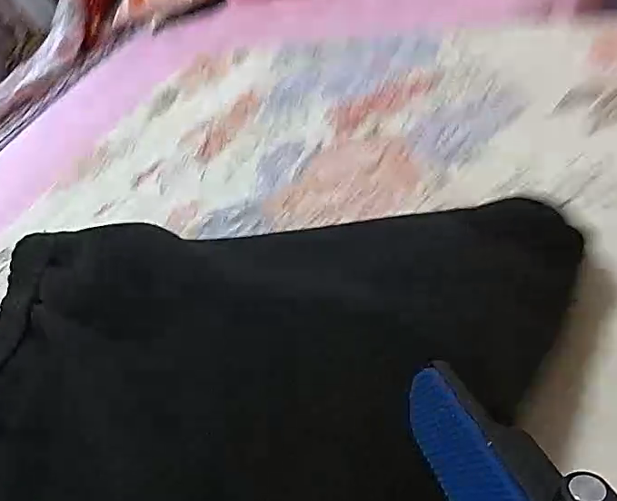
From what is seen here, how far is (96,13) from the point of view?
110.77 inches

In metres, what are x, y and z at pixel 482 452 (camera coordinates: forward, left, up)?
(0.087, -0.030, -0.033)

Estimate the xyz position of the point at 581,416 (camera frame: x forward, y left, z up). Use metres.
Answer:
(0.186, -0.104, -0.061)

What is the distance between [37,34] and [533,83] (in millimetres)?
4402

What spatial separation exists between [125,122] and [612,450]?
0.729 meters

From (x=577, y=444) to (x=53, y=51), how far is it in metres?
3.242

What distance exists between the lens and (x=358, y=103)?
0.460m

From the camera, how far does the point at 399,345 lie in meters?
0.196

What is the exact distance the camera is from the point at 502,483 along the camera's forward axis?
0.261ft

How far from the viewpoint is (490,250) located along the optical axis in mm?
216

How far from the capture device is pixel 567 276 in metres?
0.208

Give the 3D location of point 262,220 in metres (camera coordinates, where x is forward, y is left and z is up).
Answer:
(0.389, 0.032, 0.021)

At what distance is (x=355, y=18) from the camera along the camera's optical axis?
3.168 ft

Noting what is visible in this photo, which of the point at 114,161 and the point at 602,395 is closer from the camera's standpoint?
the point at 602,395

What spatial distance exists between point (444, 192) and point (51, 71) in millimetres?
2939

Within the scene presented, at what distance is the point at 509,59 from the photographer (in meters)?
0.398

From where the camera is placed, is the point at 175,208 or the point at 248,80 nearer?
the point at 175,208

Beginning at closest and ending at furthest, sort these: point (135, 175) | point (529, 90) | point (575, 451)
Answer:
point (575, 451) → point (529, 90) → point (135, 175)

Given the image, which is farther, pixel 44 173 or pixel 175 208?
pixel 44 173

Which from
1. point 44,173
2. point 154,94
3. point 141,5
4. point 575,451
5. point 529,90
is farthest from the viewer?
point 141,5

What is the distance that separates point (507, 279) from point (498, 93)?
8.37 inches

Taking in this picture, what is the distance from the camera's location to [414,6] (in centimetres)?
88.3

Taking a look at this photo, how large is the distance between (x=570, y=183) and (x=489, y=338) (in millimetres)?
130
